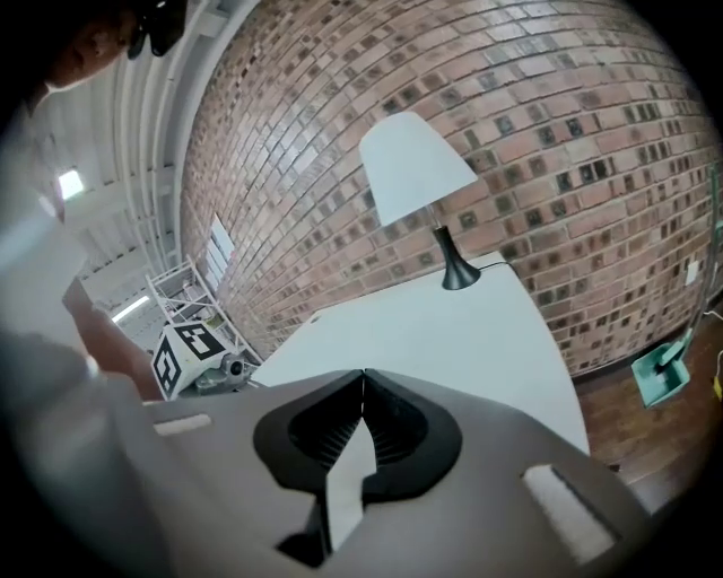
> depth of the lamp at (417,169)
A: 14.6 cm
B: 23.2 cm
B: 23.2 cm
> depth of pixel (491,358)
A: 17.6 cm
B: 8.0 cm
A: 17.6 cm
> Check which of pixel (298,184) and pixel (432,364) is farther from the camera.
A: pixel (432,364)
B: pixel (298,184)
B: pixel (298,184)
